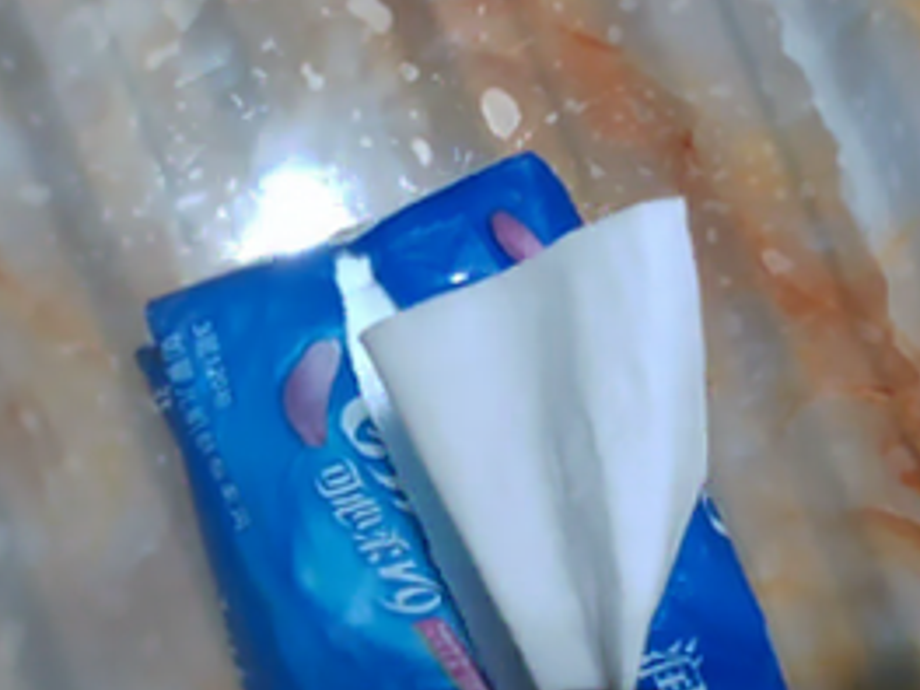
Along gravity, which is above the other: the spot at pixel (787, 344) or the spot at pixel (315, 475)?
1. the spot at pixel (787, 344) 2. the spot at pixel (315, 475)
2. the spot at pixel (315, 475)
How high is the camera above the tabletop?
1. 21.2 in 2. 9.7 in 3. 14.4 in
3. 14.4 in
